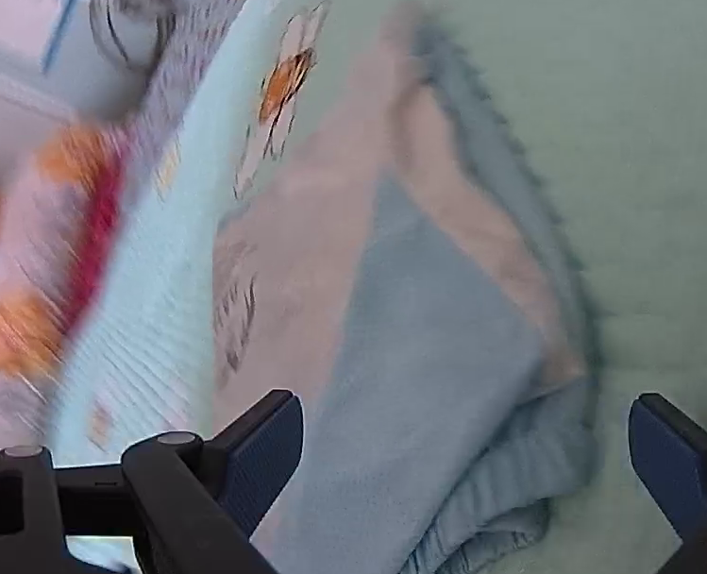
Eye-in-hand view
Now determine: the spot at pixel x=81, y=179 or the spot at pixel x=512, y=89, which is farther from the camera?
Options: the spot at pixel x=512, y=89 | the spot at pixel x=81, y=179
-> the spot at pixel x=81, y=179
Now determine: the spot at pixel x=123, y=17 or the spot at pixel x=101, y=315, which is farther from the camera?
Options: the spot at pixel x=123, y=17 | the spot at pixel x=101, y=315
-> the spot at pixel x=123, y=17
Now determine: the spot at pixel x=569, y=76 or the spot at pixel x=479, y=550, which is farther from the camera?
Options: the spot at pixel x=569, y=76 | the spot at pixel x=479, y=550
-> the spot at pixel x=569, y=76
